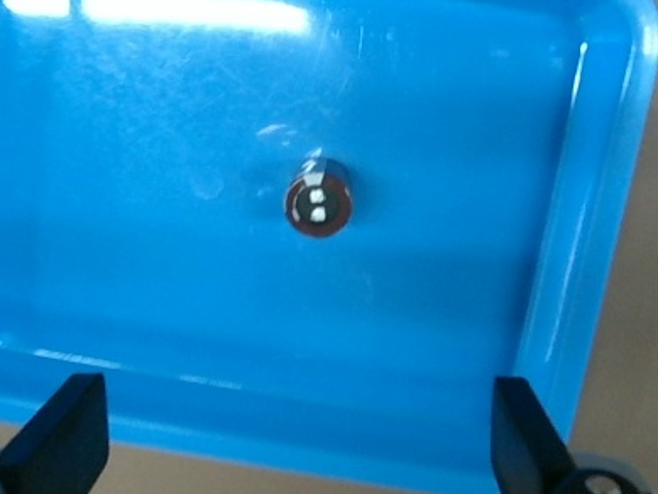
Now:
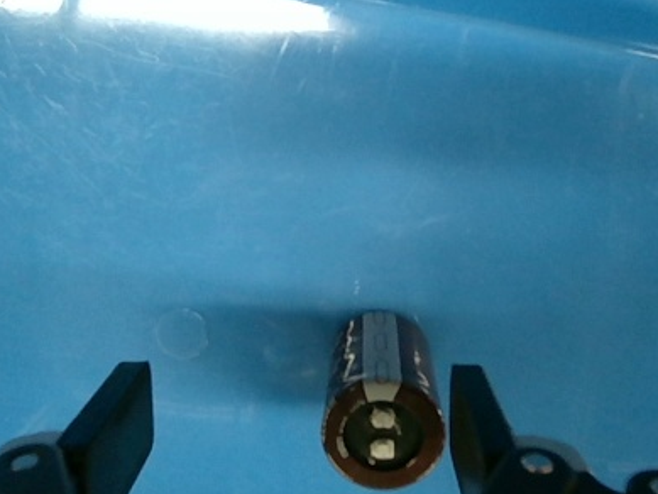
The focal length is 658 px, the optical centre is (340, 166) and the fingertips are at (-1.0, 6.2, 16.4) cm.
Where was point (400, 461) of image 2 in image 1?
[328, 220]
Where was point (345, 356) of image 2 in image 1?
[298, 173]
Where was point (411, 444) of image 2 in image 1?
[334, 210]
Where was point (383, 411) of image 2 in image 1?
[316, 191]
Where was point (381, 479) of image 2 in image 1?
[318, 231]
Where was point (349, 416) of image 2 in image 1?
[298, 195]
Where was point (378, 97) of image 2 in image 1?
[321, 33]
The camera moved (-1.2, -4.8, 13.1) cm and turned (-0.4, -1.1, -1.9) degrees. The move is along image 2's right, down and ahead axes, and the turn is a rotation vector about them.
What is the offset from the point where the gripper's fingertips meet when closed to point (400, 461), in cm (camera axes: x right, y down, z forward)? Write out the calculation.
Match in image 1: (328, 220)
Lens distortion: small
With the camera's turn undone = (328, 220) rotated by (0.4, 1.1, 1.9) degrees = (339, 215)
Shift in y = 215 - 461 = -246 px
Pixels from centre = 215 - 166 = 49 px
Depth = (focal length · move down - pixels from centre · move ahead) / shift = (658 · (-4.8) - 49 · 13.1) / (-246) = (-3158.4 - 641.9) / (-246) = -3800.3 / (-246) = 15.4 cm
Right of the camera = (x - centre x) · depth / focal length = (400 - 340) · 15.4 / 658 = 1.4 cm
Down from the camera = (y - centre y) · depth / focal length = (461 - 166) · 15.4 / 658 = 6.9 cm
Offset = (right, down, depth) - fingertips = (1.4, 6.9, 15.4) - (-1.0, 6.2, 16.4) = (2.4, 0.7, -1.0) cm
Between the fingers? maybe
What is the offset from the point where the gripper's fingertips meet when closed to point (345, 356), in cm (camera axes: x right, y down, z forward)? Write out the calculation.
Match in image 1: (298, 173)
Lens distortion: small
With the camera's turn undone = (298, 173) rotated by (0.4, 1.1, 1.9) degrees = (311, 167)
Shift in y = 167 - 356 = -189 px
Pixels from centre = 167 - 166 = 1 px
Depth = (focal length · move down - pixels from centre · move ahead) / shift = (658 · (-4.8) - 1 · 13.1) / (-189) = (-3158.4 - 13.1) / (-189) = -3171.5 / (-189) = 16.8 cm
Right of the camera = (x - centre x) · depth / focal length = (345 - 340) · 16.8 / 658 = 0.1 cm
Down from the camera = (y - centre y) · depth / focal length = (356 - 166) · 16.8 / 658 = 4.9 cm
Offset = (right, down, depth) - fingertips = (0.1, 4.9, 16.8) - (-1.0, 6.2, 16.4) = (1.1, -1.3, 0.4) cm
Between the fingers? maybe
